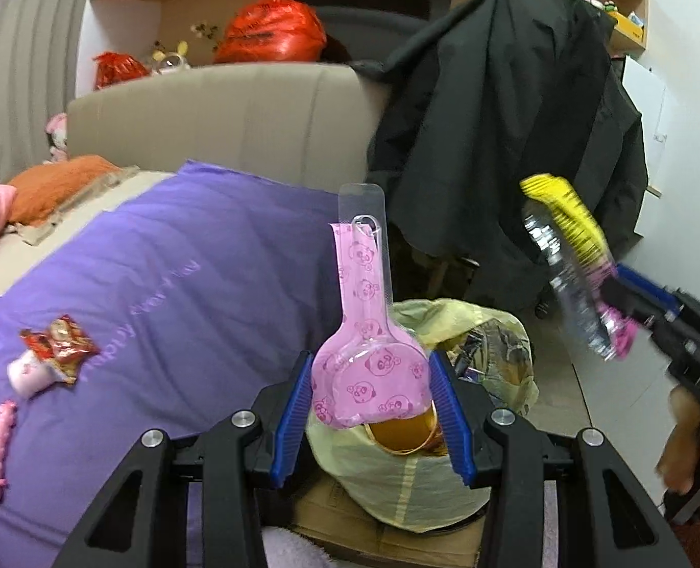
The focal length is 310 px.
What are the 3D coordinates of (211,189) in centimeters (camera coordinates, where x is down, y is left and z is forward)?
(-23.7, 35.3, 71.1)

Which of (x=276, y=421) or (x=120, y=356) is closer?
(x=276, y=421)

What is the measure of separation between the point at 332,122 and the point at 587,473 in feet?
2.658

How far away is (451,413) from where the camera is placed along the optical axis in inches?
3.33

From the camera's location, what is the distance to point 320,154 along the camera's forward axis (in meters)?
0.758

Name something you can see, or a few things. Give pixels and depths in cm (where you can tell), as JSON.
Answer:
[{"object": "orange cup", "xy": [404, 431]}, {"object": "pink blister pack", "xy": [368, 362], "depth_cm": 11.9}, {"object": "yellow trash bag", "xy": [409, 474], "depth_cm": 21.2}, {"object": "black coat", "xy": [516, 127], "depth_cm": 46.1}, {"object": "beige headboard", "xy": [231, 117], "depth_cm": 74.8}, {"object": "orange pillow", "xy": [57, 183]}]

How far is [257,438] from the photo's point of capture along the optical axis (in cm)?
7.3

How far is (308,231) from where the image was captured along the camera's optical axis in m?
0.570

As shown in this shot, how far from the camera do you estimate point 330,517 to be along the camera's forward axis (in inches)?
13.82

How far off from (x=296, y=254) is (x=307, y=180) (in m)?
0.378

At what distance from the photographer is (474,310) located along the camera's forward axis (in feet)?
1.169

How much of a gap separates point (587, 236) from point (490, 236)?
44.4 centimetres

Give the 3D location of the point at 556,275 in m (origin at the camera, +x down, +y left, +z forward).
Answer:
(-0.005, -0.121, 0.155)

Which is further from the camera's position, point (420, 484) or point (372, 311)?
point (420, 484)

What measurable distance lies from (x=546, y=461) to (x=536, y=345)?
4.241 feet

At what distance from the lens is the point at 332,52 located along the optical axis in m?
1.025

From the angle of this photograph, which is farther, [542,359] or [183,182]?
[542,359]

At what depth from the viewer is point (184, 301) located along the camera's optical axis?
0.385 meters
